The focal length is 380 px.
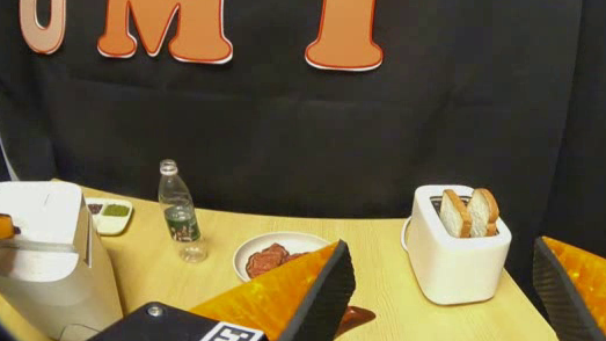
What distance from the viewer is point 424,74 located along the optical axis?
717 millimetres

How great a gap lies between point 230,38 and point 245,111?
0.18 m

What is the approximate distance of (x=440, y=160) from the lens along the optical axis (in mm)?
811

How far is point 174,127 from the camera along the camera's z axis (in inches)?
33.01

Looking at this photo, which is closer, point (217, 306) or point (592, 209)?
point (217, 306)

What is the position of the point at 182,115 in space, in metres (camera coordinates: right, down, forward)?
(-0.283, -0.122, 0.822)

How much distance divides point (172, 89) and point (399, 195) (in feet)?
1.94

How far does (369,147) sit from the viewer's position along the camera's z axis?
81.1 centimetres

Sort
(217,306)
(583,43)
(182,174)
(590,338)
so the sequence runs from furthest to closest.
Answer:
(182,174)
(583,43)
(217,306)
(590,338)

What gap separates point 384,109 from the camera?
2.508 feet

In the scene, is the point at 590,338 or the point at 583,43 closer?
the point at 590,338

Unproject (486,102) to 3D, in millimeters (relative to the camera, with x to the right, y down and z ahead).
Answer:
(403, -164, 734)

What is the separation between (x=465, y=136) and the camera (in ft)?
2.55

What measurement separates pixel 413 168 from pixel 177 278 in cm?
58.1

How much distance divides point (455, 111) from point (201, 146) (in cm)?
59.0

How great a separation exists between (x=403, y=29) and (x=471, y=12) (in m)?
0.15

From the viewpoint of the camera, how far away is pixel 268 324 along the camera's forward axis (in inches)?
4.14

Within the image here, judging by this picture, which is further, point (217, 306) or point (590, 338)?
point (217, 306)

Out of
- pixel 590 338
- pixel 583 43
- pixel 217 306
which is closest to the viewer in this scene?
pixel 590 338

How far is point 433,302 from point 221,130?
57.7 cm

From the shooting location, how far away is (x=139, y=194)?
0.95 metres

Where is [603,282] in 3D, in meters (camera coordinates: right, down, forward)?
(0.089, 0.050, 0.088)

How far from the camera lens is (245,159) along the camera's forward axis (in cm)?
85.5
